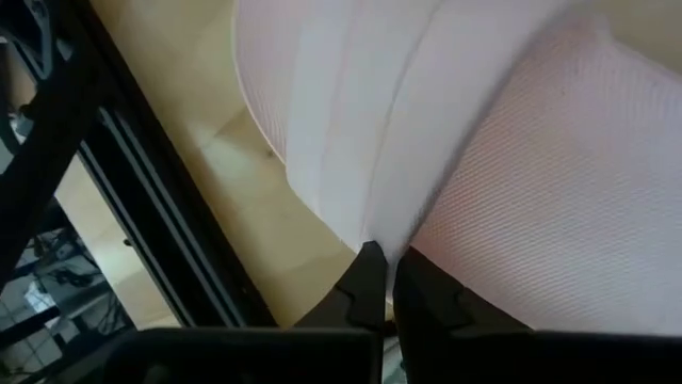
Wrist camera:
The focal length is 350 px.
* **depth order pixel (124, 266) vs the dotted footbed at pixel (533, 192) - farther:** Pixel (124, 266).
